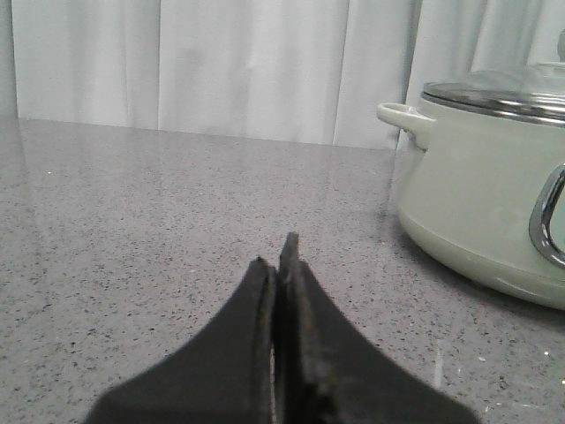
Is it the spot at <139, 357> or the spot at <526, 21> that's closer to the camera?
(a) the spot at <139, 357> (b) the spot at <526, 21>
Answer:
a
How far does the spot at <301, 89> lie from the point of view of this shot?
(a) 29.6 inches (b) 51.1 inches
Answer:
a
Is the separation between the spot at <534, 118> and the camera under 8 inches?
(a) Yes (b) No
Answer:
b
Now find how far the spot at <139, 357> is from the spot at <534, 118>.
(a) 4.4 inches (b) 10.7 inches (c) 6.9 inches (d) 16.7 inches
Answer:
b
So which is further, the spot at <182, 100> or the spot at <162, 194>?
(a) the spot at <162, 194> (b) the spot at <182, 100>
Answer:
b
camera to the spot at <56, 337> distance pls
(a) 41.6 inches (b) 15.7 inches (c) 9.7 inches (d) 25.6 inches
Answer:
c
Tell me how far it is between the spot at <301, 89> and the spot at <526, 21>.
(a) 23.0 inches (b) 15.1 inches (c) 9.9 inches
Answer:
b
